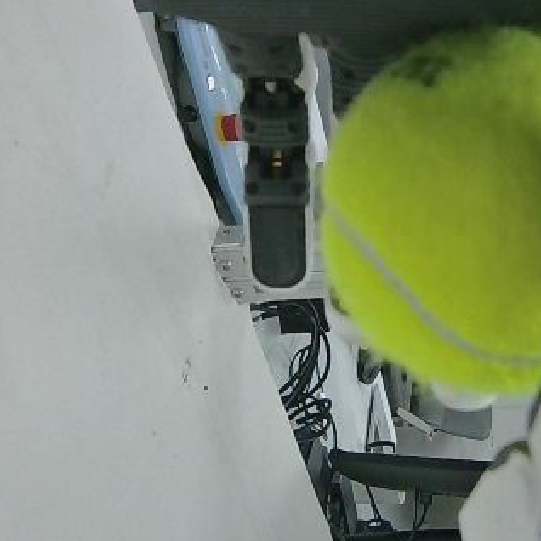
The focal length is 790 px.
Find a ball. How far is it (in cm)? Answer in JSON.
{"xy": [456, 206], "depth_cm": 10.1}
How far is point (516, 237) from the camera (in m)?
0.100
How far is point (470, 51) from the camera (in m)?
0.099
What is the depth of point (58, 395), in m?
0.442
